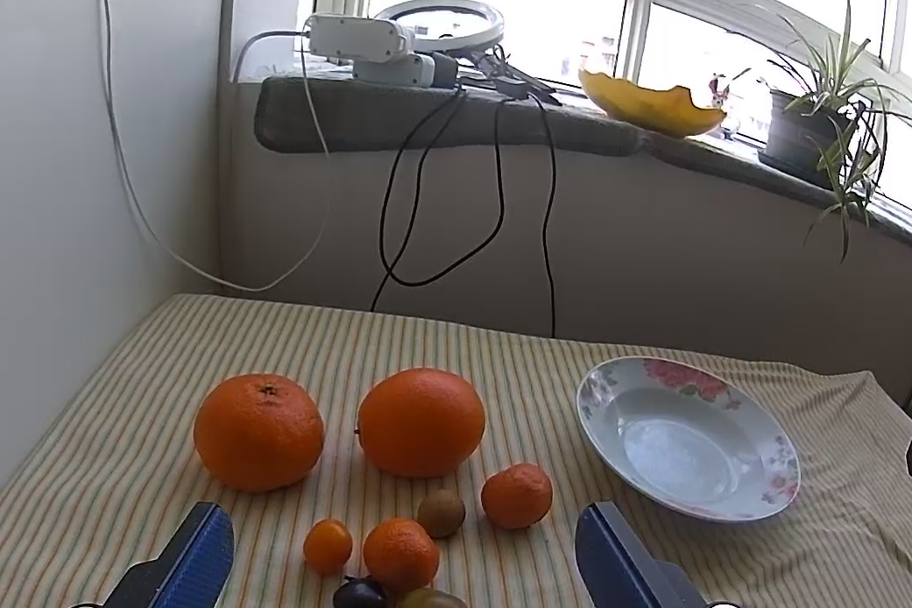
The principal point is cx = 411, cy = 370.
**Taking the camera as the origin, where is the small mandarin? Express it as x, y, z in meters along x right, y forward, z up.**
[0.059, 0.271, -0.067]

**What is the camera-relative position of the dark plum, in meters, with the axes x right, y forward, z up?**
[-0.019, 0.223, -0.104]

